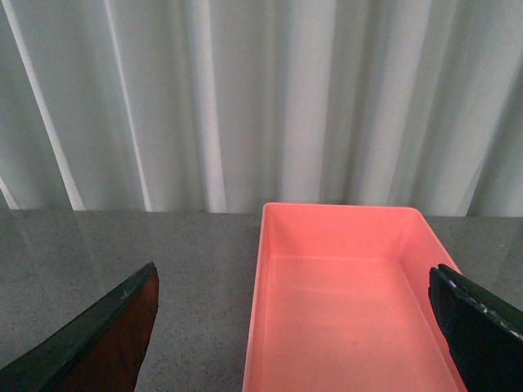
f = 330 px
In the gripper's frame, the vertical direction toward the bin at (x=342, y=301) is down.
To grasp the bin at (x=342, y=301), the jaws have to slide right.
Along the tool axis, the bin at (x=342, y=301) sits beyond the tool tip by 25.6 centimeters.
